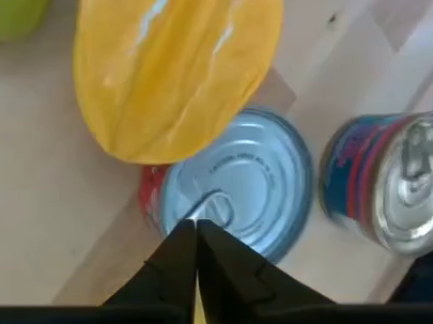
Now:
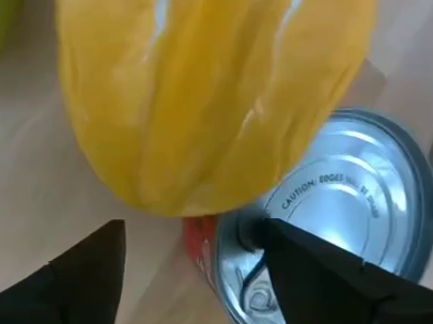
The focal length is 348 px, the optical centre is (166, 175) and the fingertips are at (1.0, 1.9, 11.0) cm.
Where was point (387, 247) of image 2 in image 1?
[280, 212]
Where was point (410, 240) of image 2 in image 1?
[296, 209]
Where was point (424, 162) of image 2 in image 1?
[309, 155]
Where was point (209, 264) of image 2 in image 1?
[155, 205]
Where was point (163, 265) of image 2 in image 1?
[120, 212]
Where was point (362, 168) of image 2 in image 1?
[267, 152]
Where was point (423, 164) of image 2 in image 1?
[308, 156]
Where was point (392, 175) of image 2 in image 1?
[287, 161]
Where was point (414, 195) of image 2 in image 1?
[300, 177]
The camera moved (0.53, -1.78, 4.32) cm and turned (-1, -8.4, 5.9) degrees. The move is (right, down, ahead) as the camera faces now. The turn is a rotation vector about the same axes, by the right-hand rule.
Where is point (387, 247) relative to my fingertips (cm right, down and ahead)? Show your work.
In image 1: (280, 212)
Lens distortion: small
Without the rotation = (280, 212) rotated by (1, 8.4, -5.9) degrees = (343, 193)
Parallax in y = 193 − 247 = -54 px
Pixels from centre = 193 − 175 = 18 px
Depth = (focal length × move down − pixels from centre × move ahead) ÷ parallax = (348 × (-1.78) − 18 × 4.32) ÷ (-54) = (-619.44 − 77.76) ÷ (-54) = -697.2 ÷ (-54) = 12.9 cm
Right of the camera = (x − centre x) × depth ÷ focal length = (387 − 166) × 12.9 ÷ 348 = 8.2 cm
Down from the camera = (y − centre y) × depth ÷ focal length = (247 − 175) × 12.9 ÷ 348 = 2.7 cm
Offset = (right, down, depth) − fingertips = (8.2, 2.7, 12.9) − (1.0, 1.9, 11.0) = (7.2, 0.8, 1.9) cm
Is that point where the fingertips would close? no
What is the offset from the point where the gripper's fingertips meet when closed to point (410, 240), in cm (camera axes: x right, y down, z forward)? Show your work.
In image 1: (296, 209)
Lens distortion: small
Without the rotation = (296, 209) rotated by (1, 8.4, -5.9) degrees = (360, 188)
Parallax in y = 188 − 240 = -52 px
Pixels from centre = 188 − 175 = 13 px
Depth = (focal length × move down − pixels from centre × move ahead) ÷ parallax = (348 × (-1.78) − 13 × 4.32) ÷ (-52) = (-619.44 − 56.16) ÷ (-52) = -675.6 ÷ (-52) = 13.0 cm
Right of the camera = (x − centre x) × depth ÷ focal length = (410 − 166) × 13.0 ÷ 348 = 9.1 cm
Down from the camera = (y − centre y) × depth ÷ focal length = (240 − 175) × 13.0 ÷ 348 = 2.4 cm
Offset = (right, down, depth) − fingertips = (9.1, 2.4, 13.0) − (1.0, 1.9, 11.0) = (8.1, 0.5, 2.0) cm
Is that point where the fingertips would close? no
